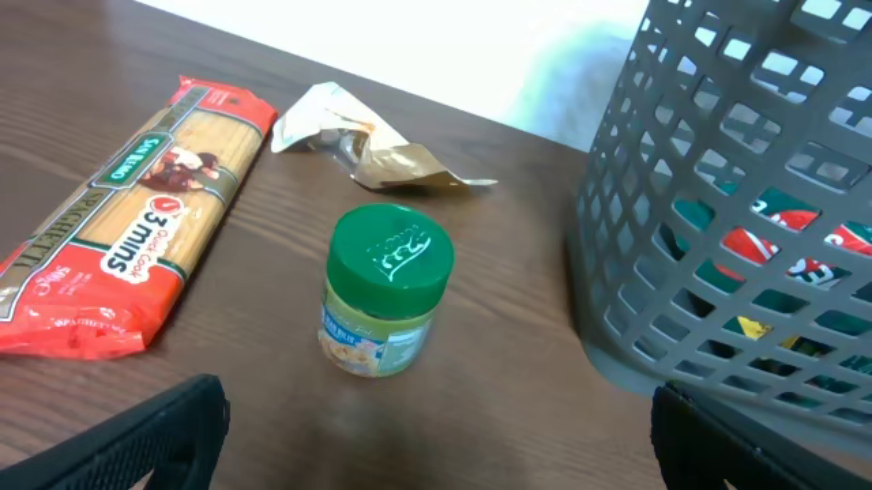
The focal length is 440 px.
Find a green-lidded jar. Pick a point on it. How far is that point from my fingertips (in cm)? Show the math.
Where the fingertips would meet: at (434, 402), depth ≈ 9.5 cm
Green-lidded jar: at (388, 290), depth ≈ 21.0 cm
Ahead = object depth - fingertip depth = 21.0 - 9.5 = 11.5 cm
Right of the fingertips ≈ -2.3 cm
Down from the fingertips ≈ -1.3 cm
Total distance = √(ahead² + right² + down²) = √(11.5² + (-2.3)² + (-1.3)²) = 11.8 cm
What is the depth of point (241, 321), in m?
0.27
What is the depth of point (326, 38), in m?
0.59
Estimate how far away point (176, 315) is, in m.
0.26
